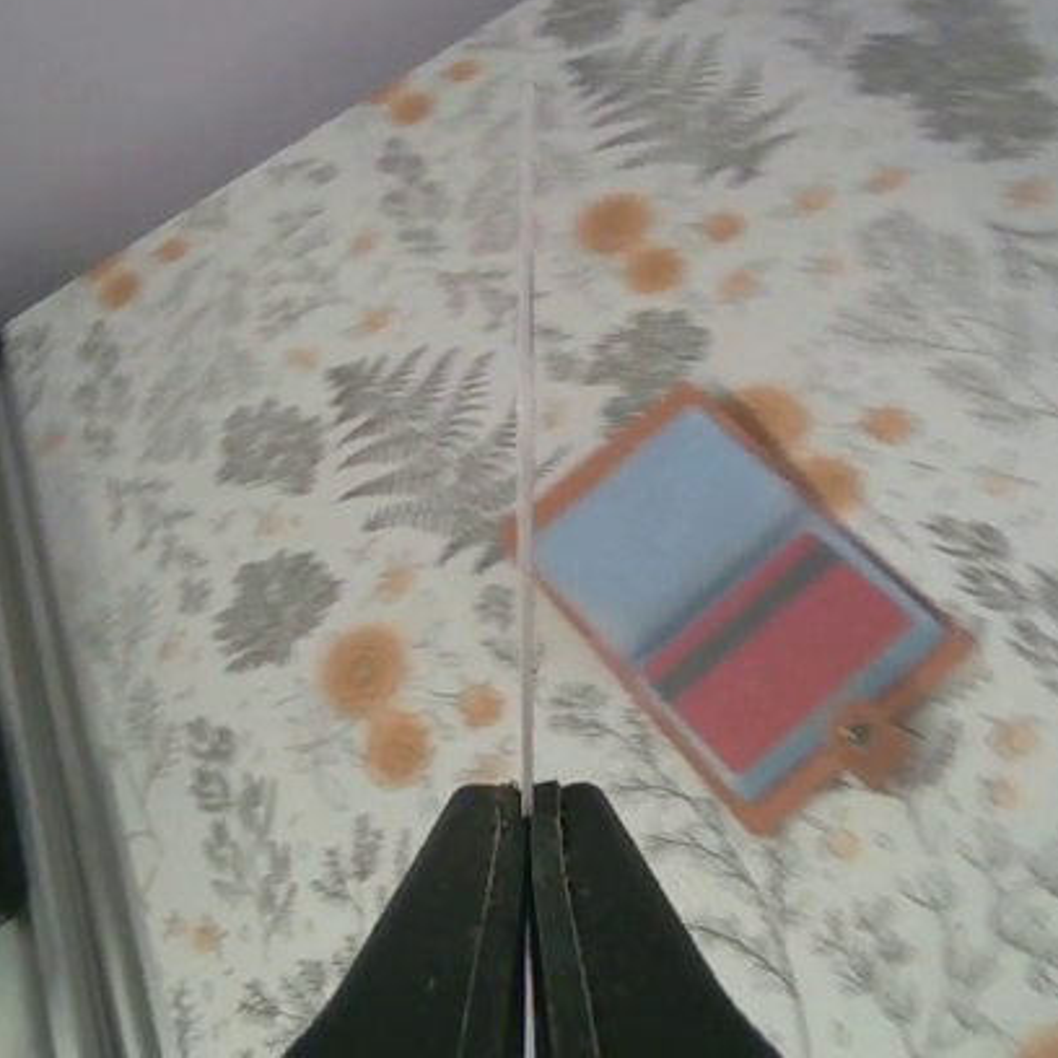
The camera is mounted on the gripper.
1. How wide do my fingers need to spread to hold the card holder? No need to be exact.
about 101 mm
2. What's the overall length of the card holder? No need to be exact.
about 167 mm
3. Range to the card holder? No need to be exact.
about 407 mm
